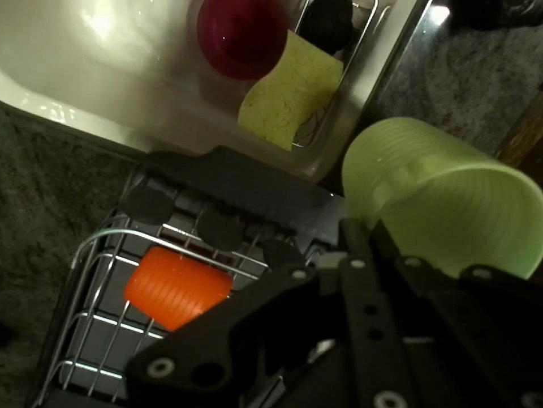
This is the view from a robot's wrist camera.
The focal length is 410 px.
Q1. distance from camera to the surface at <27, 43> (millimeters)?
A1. 456 mm.

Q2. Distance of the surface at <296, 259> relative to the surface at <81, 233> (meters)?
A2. They're about 0.264 m apart.

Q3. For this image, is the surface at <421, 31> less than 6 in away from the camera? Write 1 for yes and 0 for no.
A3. 0

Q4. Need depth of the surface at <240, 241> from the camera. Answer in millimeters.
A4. Roughly 345 mm.

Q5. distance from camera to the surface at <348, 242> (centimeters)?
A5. Maybe 14.6 cm.

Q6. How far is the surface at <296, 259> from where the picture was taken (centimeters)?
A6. The surface at <296, 259> sits about 36.2 cm away.

